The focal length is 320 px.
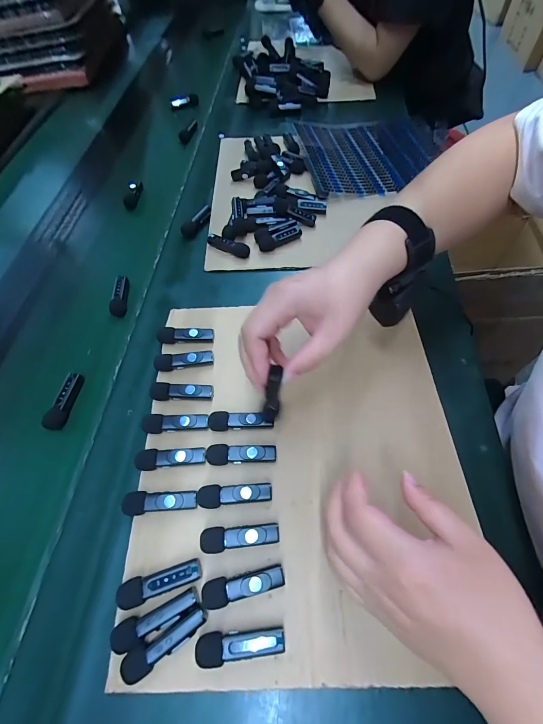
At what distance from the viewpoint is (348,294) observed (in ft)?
0.819

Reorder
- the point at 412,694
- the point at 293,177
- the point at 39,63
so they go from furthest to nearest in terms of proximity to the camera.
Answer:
the point at 39,63 → the point at 293,177 → the point at 412,694

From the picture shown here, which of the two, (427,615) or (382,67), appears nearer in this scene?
(427,615)

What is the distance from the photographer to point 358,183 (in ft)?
1.704

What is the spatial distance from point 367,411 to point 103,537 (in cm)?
27.2

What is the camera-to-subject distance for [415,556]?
0.184 metres

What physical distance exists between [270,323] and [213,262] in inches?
9.76

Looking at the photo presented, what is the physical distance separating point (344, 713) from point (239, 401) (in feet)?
0.807

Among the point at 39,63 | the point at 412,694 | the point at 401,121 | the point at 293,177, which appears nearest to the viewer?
the point at 412,694

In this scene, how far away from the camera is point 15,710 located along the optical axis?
23.3cm

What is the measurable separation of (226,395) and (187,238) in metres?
0.259

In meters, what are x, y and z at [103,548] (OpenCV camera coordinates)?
(-0.144, 0.160, 0.276)

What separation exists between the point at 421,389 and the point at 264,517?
20.9 cm

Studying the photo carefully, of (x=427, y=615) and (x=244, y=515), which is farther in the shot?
(x=244, y=515)

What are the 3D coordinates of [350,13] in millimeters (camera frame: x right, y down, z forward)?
(152, -669, 616)

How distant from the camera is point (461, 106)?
2.861 ft

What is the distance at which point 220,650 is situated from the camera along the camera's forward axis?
0.232 meters

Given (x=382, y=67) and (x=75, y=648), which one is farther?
(x=382, y=67)

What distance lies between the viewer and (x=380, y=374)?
359 millimetres

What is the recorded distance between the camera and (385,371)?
1.186ft

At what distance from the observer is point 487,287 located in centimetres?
53.6

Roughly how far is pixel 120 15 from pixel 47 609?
62.82 inches

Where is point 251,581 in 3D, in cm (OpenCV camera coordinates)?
(-1.5, 17.0, 24.8)
